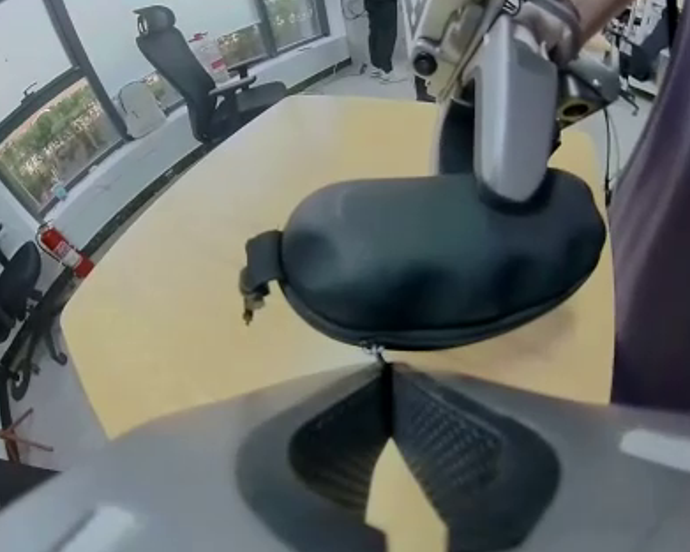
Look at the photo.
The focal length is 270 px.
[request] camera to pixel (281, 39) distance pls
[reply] roughly 212.6 centimetres
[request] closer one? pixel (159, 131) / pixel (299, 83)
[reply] pixel (159, 131)
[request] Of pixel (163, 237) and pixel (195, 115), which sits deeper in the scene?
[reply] pixel (195, 115)
